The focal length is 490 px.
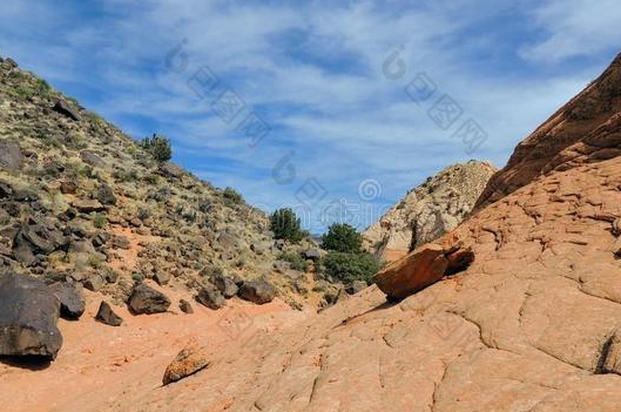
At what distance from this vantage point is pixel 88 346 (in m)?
17.2

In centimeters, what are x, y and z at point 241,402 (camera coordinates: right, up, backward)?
(-119, -339, -853)

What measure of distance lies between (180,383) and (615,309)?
911cm

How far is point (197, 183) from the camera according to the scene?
1604 inches

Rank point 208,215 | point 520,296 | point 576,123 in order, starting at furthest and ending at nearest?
1. point 208,215
2. point 576,123
3. point 520,296

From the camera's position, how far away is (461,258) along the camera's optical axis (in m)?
9.79

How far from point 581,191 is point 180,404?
29.0 ft

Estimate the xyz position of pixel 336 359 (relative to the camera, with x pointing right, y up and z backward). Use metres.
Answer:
(0.44, -2.58, -8.21)

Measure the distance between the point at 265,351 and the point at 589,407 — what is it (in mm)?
7971

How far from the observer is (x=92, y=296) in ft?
65.4

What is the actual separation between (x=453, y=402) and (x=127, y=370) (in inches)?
512

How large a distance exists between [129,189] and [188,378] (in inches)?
866

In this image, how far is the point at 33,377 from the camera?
14.7m

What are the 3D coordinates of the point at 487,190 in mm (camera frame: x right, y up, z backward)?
(5308, 457, -14461)

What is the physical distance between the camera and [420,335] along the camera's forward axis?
765 cm

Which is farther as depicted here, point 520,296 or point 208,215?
point 208,215

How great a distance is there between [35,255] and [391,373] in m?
17.9

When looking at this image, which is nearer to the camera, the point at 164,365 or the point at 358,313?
the point at 358,313

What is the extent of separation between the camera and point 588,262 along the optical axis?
7217 mm

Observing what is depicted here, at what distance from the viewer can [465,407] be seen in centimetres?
531

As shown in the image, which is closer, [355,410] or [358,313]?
[355,410]

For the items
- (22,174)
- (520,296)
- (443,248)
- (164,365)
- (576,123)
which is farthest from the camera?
(22,174)

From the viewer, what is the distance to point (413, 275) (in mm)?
10002
